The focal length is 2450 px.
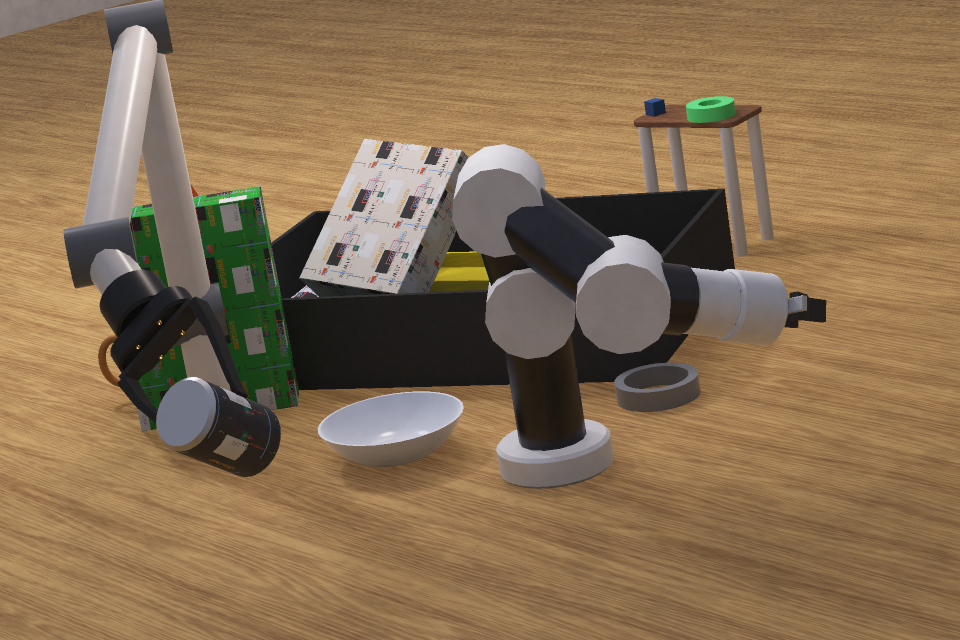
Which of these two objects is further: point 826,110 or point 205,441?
point 826,110

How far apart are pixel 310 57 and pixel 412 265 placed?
7.281 ft

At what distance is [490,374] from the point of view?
2989 millimetres

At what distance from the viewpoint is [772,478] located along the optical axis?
2.568 meters

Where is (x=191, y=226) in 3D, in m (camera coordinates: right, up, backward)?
(-0.338, 0.110, -2.873)

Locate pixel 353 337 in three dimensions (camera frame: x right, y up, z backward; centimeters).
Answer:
(-15.7, -2.2, -303.7)

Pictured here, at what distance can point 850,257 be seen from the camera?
3262 mm

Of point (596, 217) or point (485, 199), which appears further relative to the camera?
point (596, 217)

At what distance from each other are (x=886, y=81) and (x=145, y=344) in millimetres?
2046

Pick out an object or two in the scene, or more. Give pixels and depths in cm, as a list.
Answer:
- box (387, 222): 310.9 cm
- block (655, 107): 337.7 cm

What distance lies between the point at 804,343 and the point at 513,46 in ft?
6.975

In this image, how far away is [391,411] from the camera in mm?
2874

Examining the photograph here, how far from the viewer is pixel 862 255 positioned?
3.262m

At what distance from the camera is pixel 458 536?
8.366 feet

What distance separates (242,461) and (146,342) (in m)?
0.175

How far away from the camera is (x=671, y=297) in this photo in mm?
2508

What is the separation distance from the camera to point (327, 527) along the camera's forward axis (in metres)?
2.631

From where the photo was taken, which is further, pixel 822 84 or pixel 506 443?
pixel 822 84
